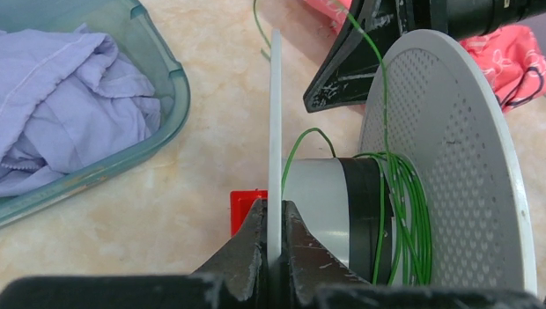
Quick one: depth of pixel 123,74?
~0.450 meters
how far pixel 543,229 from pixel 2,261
~0.669 meters
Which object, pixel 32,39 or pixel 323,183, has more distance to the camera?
pixel 32,39
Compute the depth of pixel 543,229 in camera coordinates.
~0.522 meters
